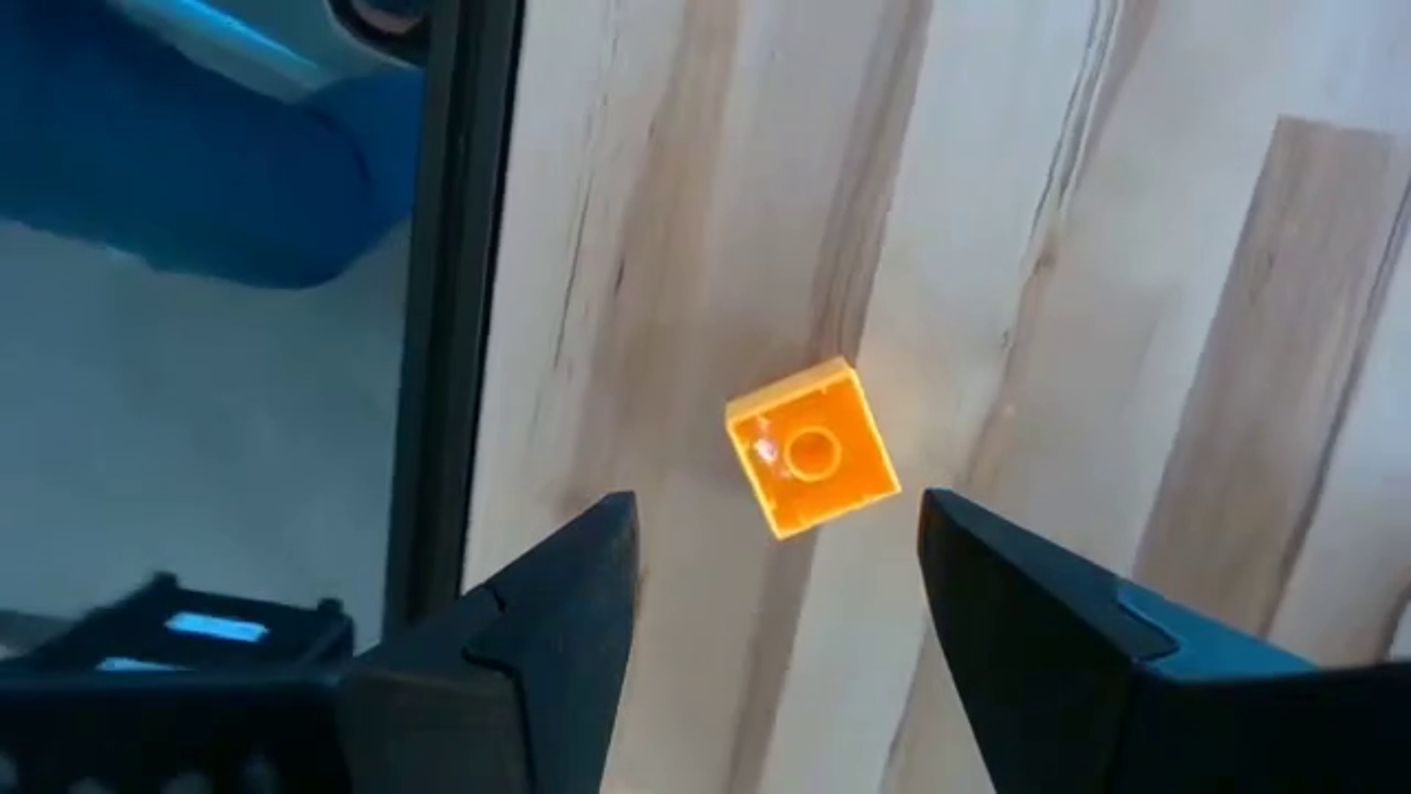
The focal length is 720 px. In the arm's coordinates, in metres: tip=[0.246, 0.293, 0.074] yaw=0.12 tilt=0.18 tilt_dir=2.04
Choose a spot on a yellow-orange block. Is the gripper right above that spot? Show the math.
Yellow-orange block: at (801, 426)
Going straight down, the gripper lands at: (780, 433)
Offset right in the image ≈ 0.004 m
Offset up in the image ≈ 0.002 m
Image right, in the arm's axes = (cos(yaw), sin(yaw)) = (cos(0.12), sin(0.12)) = (0.993, 0.120)
Image up, in the arm's axes = (-sin(yaw), cos(yaw)) = (-0.120, 0.993)
Move = offset right × image right + offset up × image up = 0.004 × (0.993, 0.120) + 0.002 × (-0.120, 0.993) = (0.004, 0.002) m
Goal = tip + move = (0.246, 0.293) + (0.004, 0.002) = (0.250, 0.295) m
Length of the move = √(0.004² + 0.002²) = 0.004 m
Lined up (within 0.02 m)? 0.004 < 0.02, so yes
